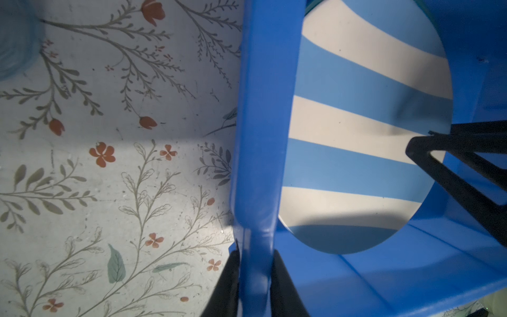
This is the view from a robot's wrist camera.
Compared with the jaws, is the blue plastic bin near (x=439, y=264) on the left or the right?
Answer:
right
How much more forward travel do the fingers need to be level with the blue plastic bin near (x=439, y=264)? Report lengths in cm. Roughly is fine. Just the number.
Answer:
4
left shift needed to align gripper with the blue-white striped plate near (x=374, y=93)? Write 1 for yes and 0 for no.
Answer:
0
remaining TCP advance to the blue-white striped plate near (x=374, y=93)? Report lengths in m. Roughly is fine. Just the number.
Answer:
0.09
